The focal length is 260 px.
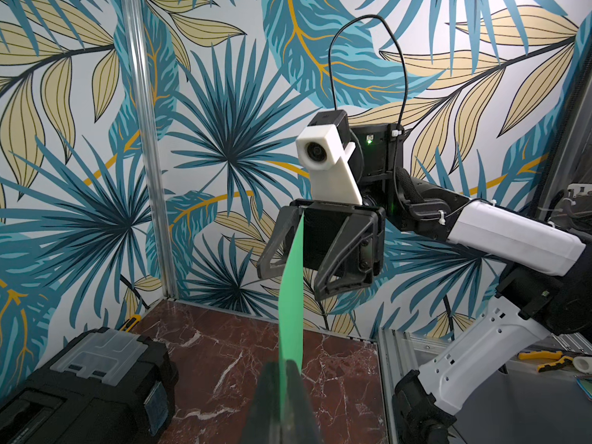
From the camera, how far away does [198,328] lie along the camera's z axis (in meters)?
0.761

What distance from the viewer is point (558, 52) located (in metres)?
0.549

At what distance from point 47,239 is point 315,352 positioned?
2.274 feet

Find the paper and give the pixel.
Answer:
(291,306)

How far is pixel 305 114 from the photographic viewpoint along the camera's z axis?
2.177 ft

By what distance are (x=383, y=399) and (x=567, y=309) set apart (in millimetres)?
402

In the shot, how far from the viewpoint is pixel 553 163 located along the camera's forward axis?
1.945ft

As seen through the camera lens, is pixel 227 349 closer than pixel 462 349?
No

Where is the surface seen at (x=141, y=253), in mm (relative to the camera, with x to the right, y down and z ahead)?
(-499, 96, 798)

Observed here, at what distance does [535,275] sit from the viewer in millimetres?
400

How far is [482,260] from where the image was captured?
27.67 inches

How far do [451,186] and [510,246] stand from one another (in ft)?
1.070

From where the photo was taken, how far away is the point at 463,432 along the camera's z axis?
1.826 feet

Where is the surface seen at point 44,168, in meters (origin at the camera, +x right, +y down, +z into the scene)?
(-0.531, -0.106, 0.506)

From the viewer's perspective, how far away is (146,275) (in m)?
0.830

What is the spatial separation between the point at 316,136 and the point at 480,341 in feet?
1.379

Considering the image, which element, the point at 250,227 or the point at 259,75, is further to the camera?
the point at 250,227

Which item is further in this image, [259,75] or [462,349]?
[259,75]
